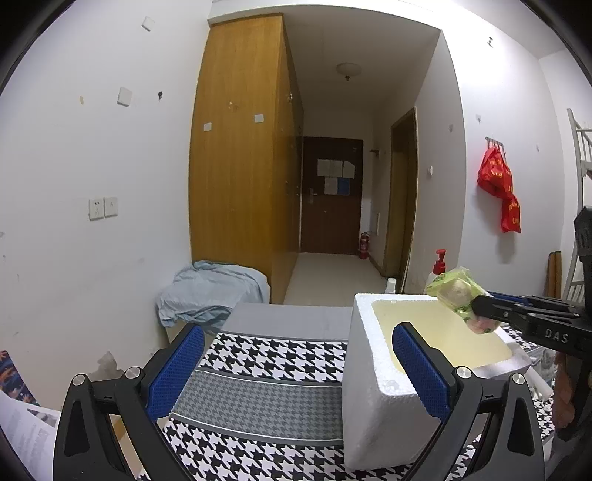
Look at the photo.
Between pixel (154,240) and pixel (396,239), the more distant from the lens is pixel (396,239).
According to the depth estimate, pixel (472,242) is 4.0 ft from the camera.
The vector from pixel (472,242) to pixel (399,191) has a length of 5.1 ft.
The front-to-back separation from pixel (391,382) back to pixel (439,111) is 3.8 ft.
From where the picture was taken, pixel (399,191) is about 8.5 ft away.
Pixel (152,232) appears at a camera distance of 3.5 ft.
